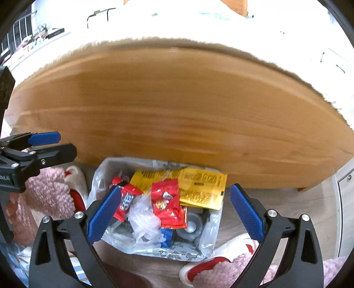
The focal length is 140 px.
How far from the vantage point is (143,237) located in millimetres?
218

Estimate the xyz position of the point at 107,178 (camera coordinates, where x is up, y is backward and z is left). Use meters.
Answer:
(-0.076, -0.288, 0.160)

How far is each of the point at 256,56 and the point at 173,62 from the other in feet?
0.29

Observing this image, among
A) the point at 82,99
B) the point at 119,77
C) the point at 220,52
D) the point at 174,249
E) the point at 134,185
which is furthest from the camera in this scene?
the point at 134,185

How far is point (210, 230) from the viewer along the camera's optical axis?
20.9cm

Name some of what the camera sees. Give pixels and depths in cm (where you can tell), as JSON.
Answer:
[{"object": "clear plastic trash bag", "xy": [208, 237]}, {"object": "large wooden panel", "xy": [177, 111], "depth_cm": 17.5}, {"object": "yellow wrapper", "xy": [199, 188], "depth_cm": 24.8}, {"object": "red snack wrapper", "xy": [165, 203], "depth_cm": 24.8}]

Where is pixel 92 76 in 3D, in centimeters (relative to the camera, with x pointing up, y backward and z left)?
(9.3, -14.1, 11.2)

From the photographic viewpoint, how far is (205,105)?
0.16 metres

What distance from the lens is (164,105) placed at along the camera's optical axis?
17.0cm

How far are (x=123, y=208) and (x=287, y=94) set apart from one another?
33.7 cm

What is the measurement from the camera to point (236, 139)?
0.654ft

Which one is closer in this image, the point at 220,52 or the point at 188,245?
the point at 220,52

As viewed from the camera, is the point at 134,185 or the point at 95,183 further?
the point at 134,185

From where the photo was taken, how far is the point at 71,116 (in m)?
0.20

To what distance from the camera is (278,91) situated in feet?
0.39

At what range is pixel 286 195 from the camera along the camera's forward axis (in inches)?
15.87

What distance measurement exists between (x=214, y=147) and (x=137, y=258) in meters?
0.40

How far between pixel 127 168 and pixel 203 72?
0.882 ft
